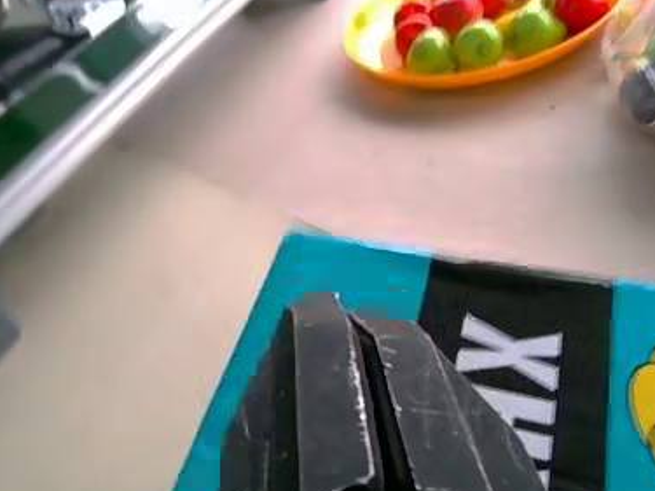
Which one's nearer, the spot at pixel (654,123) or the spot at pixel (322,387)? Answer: The spot at pixel (322,387)
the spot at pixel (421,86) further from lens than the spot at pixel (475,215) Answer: Yep
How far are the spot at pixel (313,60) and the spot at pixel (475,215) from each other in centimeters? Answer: 24.4 cm
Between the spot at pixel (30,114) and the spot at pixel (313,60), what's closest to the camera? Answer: The spot at pixel (30,114)
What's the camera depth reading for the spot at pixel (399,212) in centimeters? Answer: 37.9 cm
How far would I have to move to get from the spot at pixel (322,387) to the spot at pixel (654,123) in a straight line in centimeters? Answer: 33.8 cm
